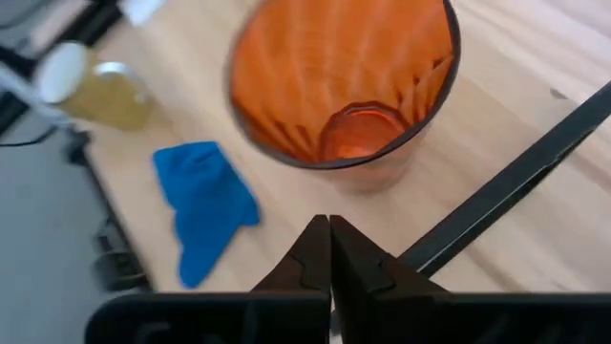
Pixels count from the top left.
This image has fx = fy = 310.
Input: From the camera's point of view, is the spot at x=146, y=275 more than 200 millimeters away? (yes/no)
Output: Yes
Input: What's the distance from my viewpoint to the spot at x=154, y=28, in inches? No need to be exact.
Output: About 22 inches from the camera.
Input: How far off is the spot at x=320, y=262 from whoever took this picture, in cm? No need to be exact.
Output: 7 centimeters.
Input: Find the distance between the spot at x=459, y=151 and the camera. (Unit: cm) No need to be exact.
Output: Approximately 34 centimeters.
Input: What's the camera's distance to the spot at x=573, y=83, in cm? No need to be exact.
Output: Around 33 centimeters.
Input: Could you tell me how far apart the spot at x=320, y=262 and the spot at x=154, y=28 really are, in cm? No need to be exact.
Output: My estimate is 63 centimeters.
